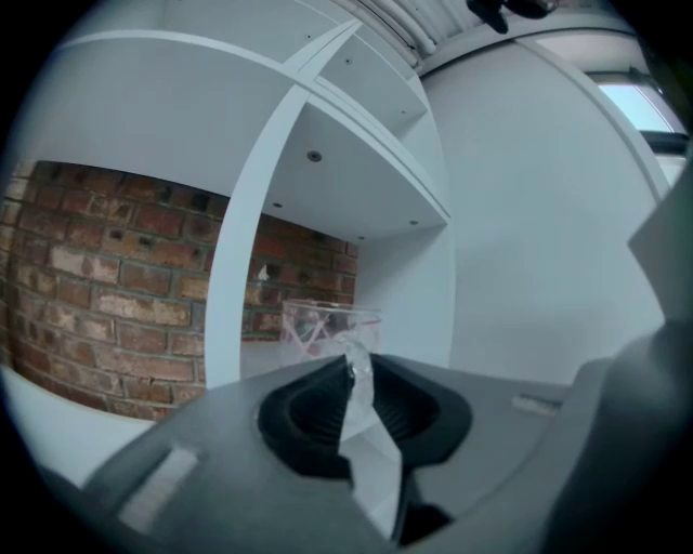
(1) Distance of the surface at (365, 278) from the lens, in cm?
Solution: 37.5 cm
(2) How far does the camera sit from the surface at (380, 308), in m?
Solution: 0.330 m
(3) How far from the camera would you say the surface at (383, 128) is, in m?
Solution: 0.140 m
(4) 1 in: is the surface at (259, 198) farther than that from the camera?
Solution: yes
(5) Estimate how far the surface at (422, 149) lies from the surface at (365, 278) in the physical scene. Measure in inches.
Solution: 13.0 in
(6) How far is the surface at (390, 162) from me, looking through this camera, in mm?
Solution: 143 mm
